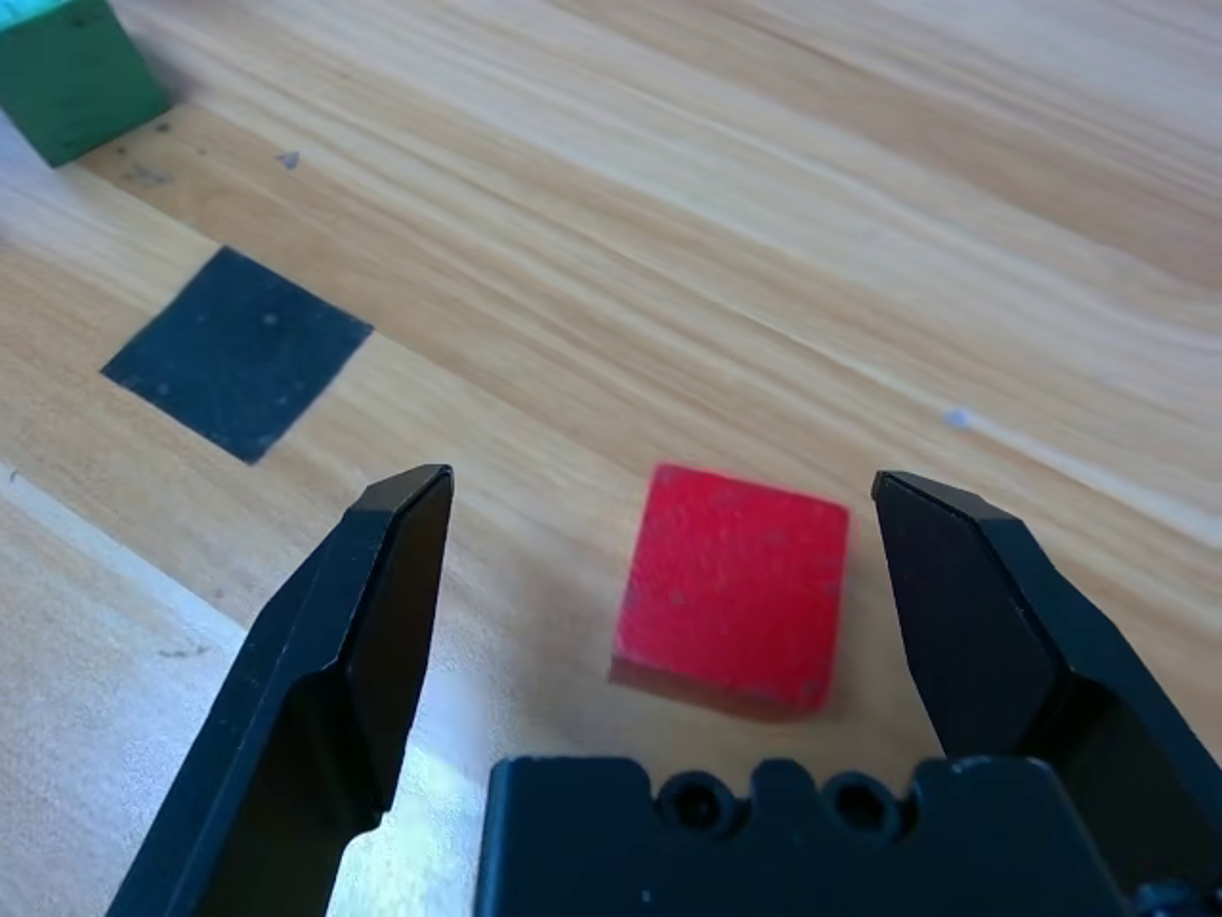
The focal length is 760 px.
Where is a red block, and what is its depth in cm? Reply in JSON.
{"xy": [732, 600], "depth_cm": 16.2}
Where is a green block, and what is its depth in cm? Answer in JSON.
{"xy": [79, 85], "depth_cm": 21.7}
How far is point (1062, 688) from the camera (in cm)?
8.0
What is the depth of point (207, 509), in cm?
18.2
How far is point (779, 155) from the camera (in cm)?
23.1
